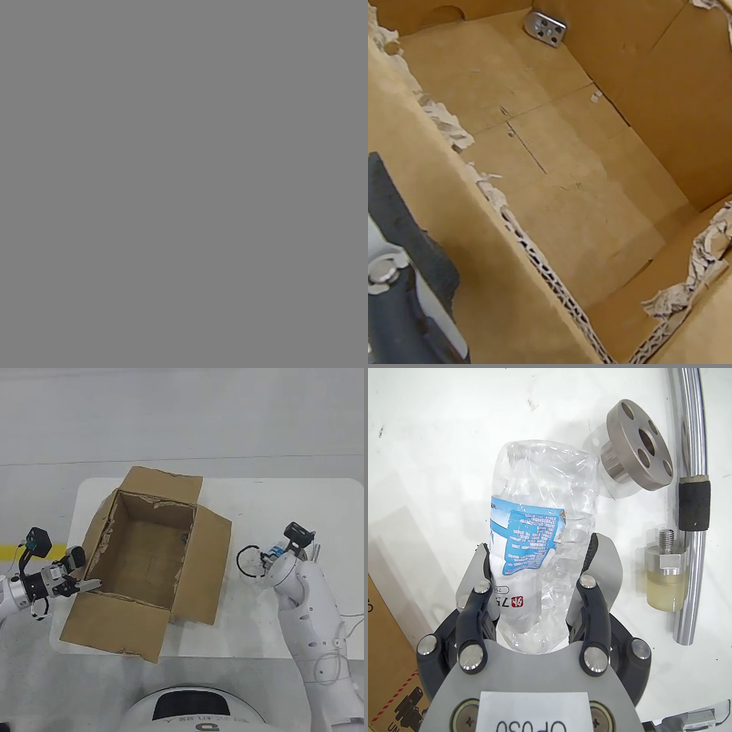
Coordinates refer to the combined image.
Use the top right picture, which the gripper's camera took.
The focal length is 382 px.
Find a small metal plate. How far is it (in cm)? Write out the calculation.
Position in the image: (546, 29)
Edge pixels: (524, 19), (563, 37)
Size in pixels = √((563 − 524)² + (37 − 19)²) = 43 px
Physical size ≈ 4.7 cm
Depth = focal length × physical size / size in pixels = 382 × 4.7 / 43 = 41.8 cm
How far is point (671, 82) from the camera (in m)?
0.359
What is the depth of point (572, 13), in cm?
40.1
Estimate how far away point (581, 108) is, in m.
0.388
